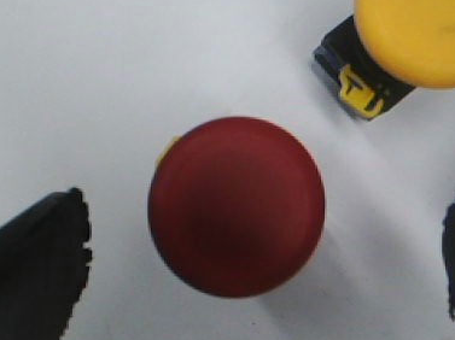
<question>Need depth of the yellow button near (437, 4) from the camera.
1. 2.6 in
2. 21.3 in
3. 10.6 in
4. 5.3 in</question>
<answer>4.</answer>
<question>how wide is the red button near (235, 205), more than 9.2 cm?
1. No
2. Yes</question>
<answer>1.</answer>
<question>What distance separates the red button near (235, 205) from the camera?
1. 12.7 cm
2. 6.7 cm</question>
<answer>1.</answer>
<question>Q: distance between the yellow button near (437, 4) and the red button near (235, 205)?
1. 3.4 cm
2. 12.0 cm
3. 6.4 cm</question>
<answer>3.</answer>
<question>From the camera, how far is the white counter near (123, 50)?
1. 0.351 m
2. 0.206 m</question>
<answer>2.</answer>
